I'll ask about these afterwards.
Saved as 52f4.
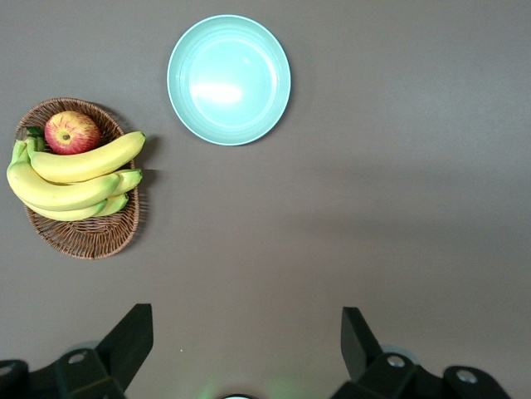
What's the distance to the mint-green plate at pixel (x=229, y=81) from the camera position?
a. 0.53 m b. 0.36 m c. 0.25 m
a
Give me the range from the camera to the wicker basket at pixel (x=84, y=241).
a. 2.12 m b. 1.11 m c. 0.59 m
c
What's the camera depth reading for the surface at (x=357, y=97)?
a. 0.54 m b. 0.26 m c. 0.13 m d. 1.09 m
a
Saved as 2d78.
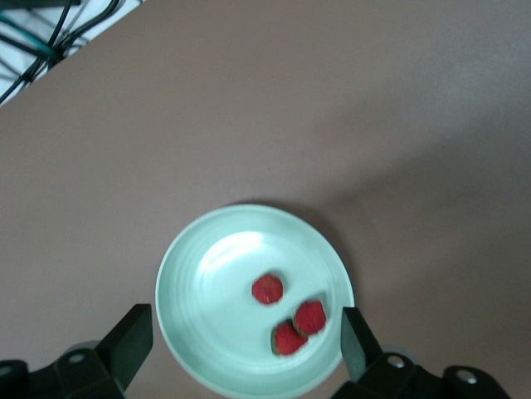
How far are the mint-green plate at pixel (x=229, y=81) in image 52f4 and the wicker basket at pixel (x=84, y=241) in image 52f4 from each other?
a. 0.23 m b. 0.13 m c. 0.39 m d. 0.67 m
c
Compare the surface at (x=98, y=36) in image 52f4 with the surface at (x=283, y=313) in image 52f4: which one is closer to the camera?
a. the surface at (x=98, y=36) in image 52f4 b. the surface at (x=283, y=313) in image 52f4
a
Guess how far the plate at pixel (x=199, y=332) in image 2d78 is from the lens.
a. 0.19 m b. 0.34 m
b
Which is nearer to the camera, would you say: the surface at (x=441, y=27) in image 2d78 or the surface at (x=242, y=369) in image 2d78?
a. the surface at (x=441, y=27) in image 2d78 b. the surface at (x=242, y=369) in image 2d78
a
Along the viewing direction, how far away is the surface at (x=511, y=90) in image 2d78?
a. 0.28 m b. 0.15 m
a
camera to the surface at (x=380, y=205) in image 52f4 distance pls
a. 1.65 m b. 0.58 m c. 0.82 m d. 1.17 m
b
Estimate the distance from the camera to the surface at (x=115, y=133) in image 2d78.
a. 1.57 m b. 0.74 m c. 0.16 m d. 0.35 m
d
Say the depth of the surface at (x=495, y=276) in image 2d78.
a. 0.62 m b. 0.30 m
b
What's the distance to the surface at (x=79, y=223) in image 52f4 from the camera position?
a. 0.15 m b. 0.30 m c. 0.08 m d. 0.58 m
d
